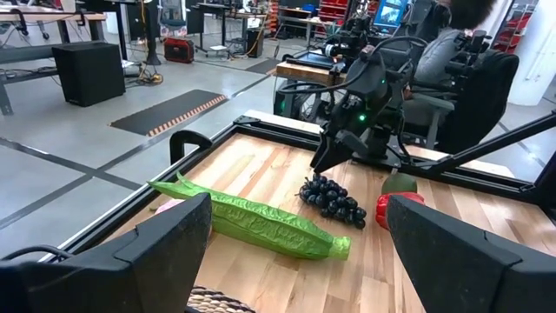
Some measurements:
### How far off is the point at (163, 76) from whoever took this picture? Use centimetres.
403.7

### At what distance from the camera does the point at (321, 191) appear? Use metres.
0.500

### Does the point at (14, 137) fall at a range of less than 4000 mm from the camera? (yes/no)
Yes.

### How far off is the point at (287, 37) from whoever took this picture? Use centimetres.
523.5

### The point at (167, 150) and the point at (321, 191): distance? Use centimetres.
202.0

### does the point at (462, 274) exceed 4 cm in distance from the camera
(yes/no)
Yes.

